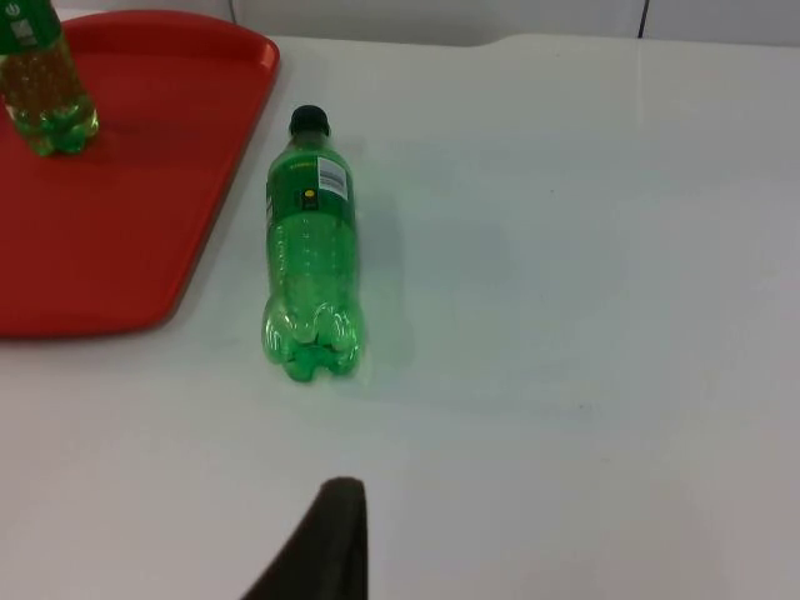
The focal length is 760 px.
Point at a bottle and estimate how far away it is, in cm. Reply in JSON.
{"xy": [313, 330], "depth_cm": 46.4}
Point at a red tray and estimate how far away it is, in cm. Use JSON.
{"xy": [104, 228], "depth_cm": 57.3}
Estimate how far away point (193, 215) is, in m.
0.578
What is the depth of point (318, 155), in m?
0.526
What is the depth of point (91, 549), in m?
0.411
